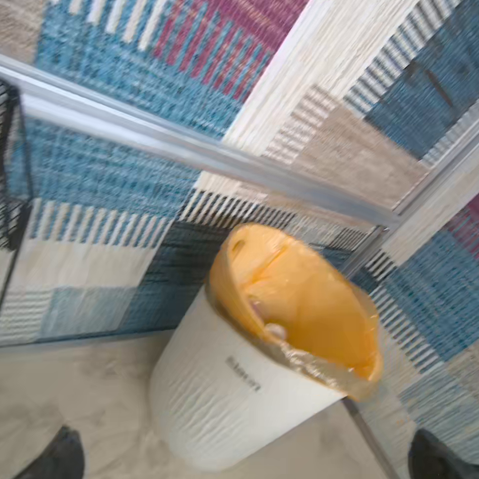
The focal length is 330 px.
Question: The bin seen at x=241, y=403: how wide (metres)? Return JSON.
Answer: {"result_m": 0.219}

